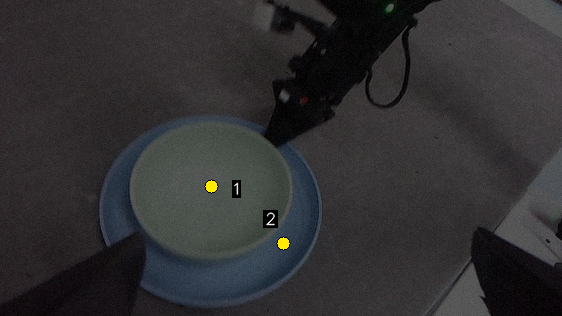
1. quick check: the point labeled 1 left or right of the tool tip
left
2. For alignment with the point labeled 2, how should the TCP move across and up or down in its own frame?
1 inch left / 7 inches down
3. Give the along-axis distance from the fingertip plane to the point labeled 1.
~11 inches
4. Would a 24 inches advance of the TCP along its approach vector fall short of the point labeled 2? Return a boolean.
false
